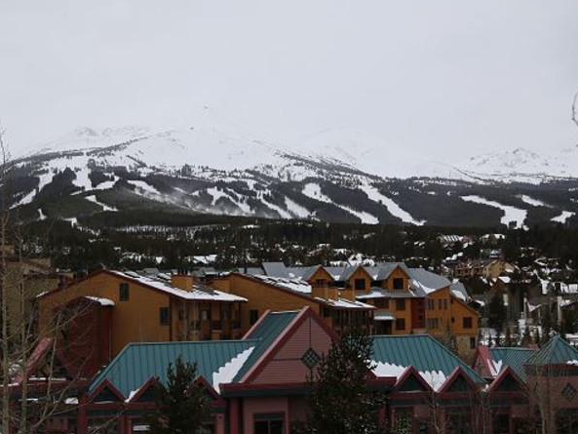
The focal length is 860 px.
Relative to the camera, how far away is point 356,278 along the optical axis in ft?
255

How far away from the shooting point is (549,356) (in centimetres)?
3434

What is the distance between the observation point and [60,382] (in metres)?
28.0

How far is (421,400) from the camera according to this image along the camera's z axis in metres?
34.2

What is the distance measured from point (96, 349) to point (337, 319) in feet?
52.1

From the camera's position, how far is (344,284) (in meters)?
77.5

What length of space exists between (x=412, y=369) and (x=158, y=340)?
17121 mm

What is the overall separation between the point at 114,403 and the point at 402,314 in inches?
1859

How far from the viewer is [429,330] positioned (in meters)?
75.3

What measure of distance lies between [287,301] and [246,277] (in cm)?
340

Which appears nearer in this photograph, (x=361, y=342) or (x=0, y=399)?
(x=0, y=399)

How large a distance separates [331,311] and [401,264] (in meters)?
25.8

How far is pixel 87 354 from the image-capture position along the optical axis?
42659 millimetres

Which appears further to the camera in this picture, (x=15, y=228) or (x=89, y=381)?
(x=89, y=381)

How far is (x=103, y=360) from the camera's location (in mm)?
45990

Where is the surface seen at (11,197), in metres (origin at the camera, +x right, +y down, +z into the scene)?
(-5.10, -0.36, 16.15)

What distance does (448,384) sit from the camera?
34.2m

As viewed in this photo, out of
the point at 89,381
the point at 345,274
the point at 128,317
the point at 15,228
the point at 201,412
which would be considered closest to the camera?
the point at 15,228

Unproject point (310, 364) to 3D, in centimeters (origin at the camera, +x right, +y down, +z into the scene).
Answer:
(84, 579, 3392)

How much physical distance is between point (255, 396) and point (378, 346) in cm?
627

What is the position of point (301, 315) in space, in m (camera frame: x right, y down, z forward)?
(0.50, 3.90, 34.21)

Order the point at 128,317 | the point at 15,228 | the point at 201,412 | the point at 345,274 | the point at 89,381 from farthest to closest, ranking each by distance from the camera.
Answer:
the point at 345,274, the point at 128,317, the point at 89,381, the point at 201,412, the point at 15,228

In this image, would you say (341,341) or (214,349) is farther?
(214,349)
